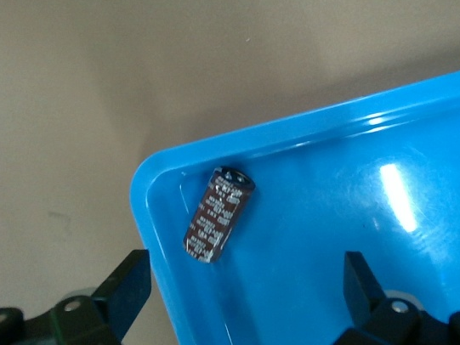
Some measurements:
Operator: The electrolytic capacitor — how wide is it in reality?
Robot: 2.6 cm
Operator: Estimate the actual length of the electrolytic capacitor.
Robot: 6.6 cm
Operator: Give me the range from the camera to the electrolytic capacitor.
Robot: 21.4 cm
